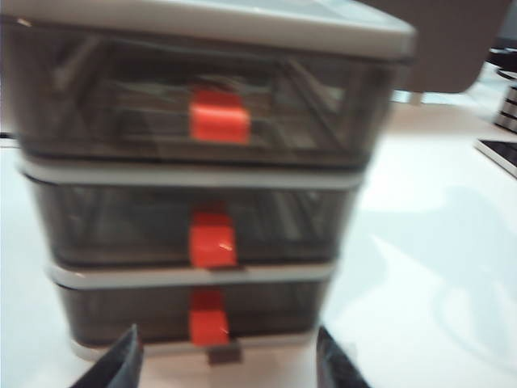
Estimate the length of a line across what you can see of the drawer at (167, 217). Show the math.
Actual span ≈ 12.1 cm
Edge pixels: (42, 217), (346, 218)
Span in the image = √((346 - 42)² + (218 - 217)²) = 304 px
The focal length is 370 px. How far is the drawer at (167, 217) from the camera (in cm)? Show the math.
Distance from the camera = focal length · actual span / span in the image = 370 · 12.1 / 304 = 14.7 cm
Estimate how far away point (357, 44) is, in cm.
11.5
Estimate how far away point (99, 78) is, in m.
0.11
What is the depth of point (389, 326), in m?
0.21
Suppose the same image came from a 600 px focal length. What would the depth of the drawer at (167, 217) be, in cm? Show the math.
Distance from the camera = focal length · actual span / span in the image = 600 · 12.1 / 304 = 23.9 cm
